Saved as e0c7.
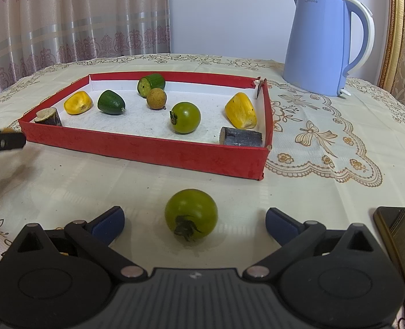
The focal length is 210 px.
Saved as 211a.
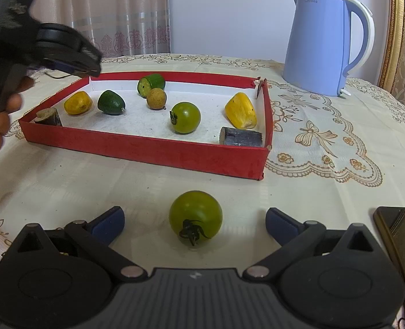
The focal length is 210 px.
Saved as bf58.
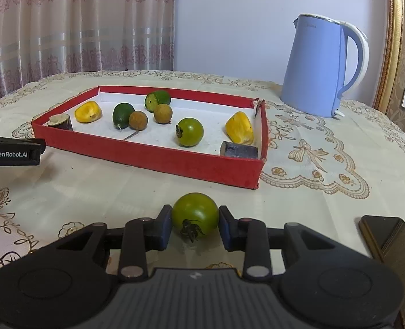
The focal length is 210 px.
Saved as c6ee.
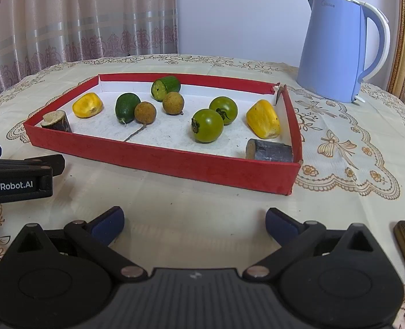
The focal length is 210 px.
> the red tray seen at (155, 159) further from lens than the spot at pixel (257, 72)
no
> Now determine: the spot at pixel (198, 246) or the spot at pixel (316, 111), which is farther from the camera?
spot at pixel (316, 111)
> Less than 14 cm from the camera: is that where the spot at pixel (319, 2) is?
no
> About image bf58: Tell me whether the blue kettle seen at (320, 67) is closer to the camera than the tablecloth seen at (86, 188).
no
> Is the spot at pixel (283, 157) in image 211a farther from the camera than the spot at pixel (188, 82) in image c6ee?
no
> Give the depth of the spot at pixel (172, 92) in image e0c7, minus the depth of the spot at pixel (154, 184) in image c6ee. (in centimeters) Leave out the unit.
15.3
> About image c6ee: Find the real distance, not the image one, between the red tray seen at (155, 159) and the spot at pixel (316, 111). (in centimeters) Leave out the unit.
27.6
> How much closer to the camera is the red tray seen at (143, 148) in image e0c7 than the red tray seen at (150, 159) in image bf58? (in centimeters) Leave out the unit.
2.8
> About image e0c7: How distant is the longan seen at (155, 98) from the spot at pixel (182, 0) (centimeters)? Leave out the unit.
119.3
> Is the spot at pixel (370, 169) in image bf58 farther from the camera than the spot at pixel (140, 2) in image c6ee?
no
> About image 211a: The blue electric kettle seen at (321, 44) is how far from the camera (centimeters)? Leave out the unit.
33.6
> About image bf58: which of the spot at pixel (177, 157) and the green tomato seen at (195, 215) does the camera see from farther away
spot at pixel (177, 157)
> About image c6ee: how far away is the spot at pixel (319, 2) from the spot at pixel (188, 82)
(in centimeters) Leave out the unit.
33.2
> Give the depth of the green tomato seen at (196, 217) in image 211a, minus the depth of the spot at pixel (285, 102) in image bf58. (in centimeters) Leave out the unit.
-34.3
